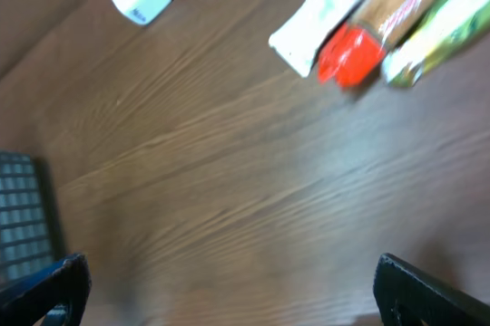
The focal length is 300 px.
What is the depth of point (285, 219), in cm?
42.9
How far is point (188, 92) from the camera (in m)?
0.514
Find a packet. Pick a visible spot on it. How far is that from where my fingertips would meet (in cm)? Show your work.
Where the fingertips would meet: at (229, 269), depth ≈ 9.5 cm
Packet: at (369, 35), depth ≈ 31.6 cm
Ahead = object depth - fingertip depth = 31.6 - 9.5 = 22.1 cm
Right of the fingertips ≈ 15.1 cm
Down from the fingertips ≈ -17.1 cm
Total distance = √(ahead² + right² + down²) = √(22.1² + 15.1² + (-17.1)²) = 31.8 cm
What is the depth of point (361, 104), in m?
0.379
